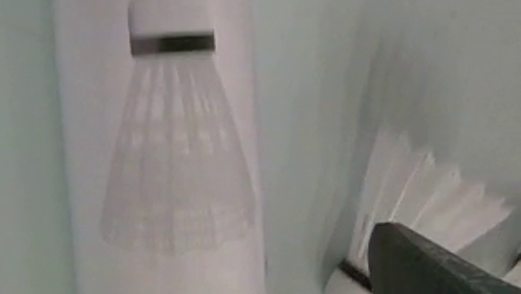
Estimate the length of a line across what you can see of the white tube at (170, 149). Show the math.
True size ≈ 6.0 cm
Edge pixels: (67, 158), (255, 143)
Apparent size = √((255 − 67)² + (158 − 143)²) = 189 px
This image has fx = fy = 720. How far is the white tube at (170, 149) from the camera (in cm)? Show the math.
Distance = focal length × true size / apparent size = 720 × 6.0 / 189 = 22.9 cm
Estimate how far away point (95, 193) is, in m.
0.223
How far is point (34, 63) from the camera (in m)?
0.257
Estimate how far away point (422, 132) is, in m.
0.339
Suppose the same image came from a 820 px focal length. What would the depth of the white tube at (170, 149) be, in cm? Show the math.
Distance = focal length × true size / apparent size = 820 × 6.0 / 189 = 26.0 cm
